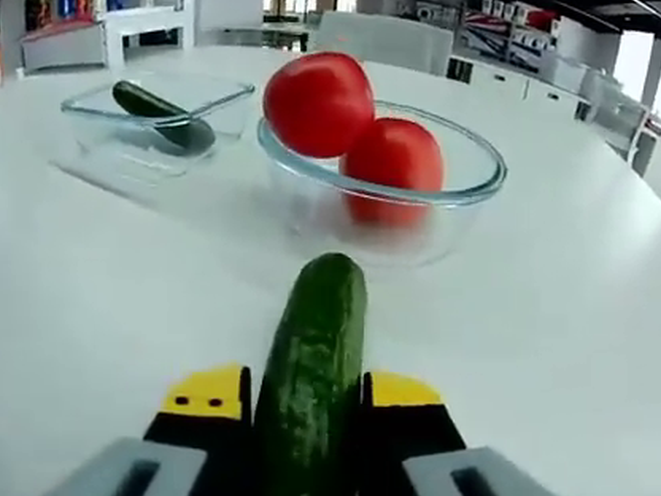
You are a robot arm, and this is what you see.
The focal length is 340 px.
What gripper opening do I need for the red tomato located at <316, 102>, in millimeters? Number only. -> 62
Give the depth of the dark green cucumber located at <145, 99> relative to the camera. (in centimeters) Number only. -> 31.5
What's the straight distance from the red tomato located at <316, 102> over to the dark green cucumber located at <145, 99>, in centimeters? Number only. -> 23.1
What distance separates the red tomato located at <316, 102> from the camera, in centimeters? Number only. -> 18.1
